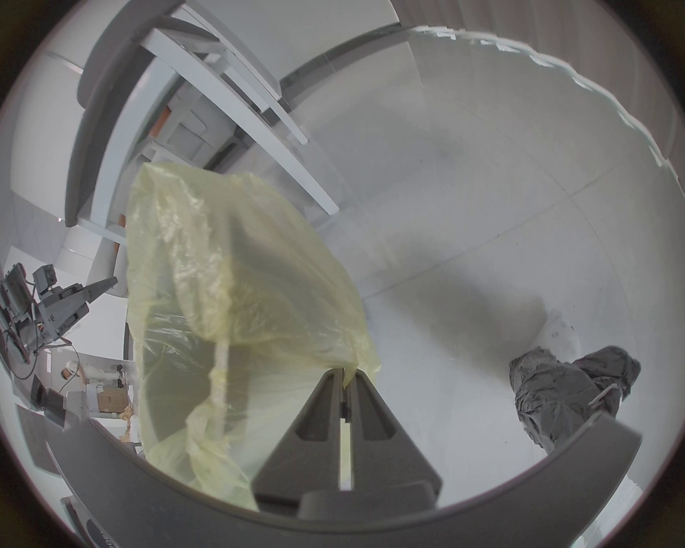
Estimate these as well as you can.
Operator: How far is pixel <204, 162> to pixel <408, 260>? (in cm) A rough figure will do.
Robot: Approximately 117 centimeters.
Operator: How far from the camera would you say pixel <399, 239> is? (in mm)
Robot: Its depth is about 296 millimeters.
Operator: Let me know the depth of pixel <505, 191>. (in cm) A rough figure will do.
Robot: Roughly 23 centimeters.
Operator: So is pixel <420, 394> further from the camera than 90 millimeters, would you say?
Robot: Yes
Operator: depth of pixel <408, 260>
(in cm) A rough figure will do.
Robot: I'd estimate 28 centimeters.
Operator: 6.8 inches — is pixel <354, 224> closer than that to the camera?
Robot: No
